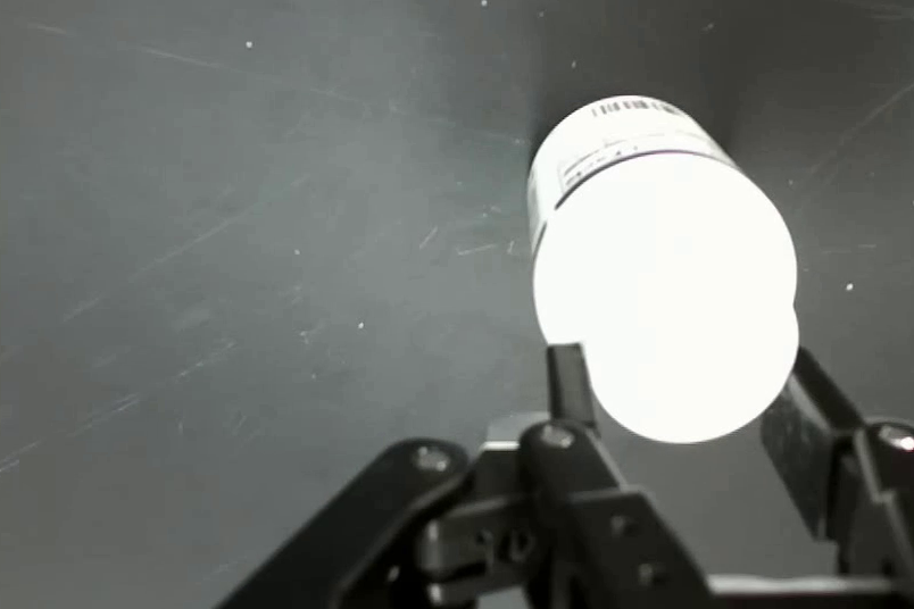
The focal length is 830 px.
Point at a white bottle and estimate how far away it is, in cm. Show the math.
Pixel: (662, 239)
Edge pixels: (572, 342), (756, 187)
Apparent span = √((756 − 572)² + (342 − 187)²) = 241 px
Actual span ≈ 4.6 cm
Distance = focal length × actual span / apparent span = 830 × 4.6 / 241 = 15.8 cm
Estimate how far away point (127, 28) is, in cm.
22.7
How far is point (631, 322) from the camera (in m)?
0.16
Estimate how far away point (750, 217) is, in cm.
15.6
